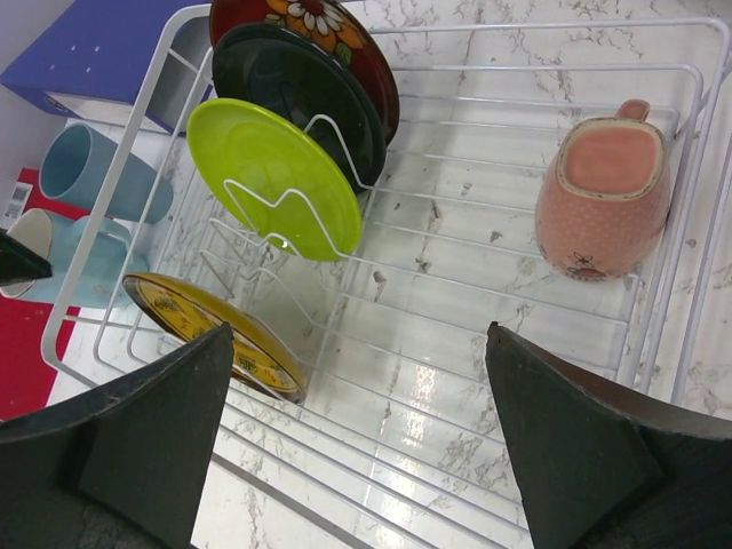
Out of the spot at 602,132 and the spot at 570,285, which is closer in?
spot at 602,132
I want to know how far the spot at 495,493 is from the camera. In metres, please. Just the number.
0.284
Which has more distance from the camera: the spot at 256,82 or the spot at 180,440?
spot at 256,82
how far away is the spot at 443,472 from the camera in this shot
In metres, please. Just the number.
0.301
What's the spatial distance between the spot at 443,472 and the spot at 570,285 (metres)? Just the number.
0.152
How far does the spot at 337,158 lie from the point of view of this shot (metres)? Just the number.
0.341
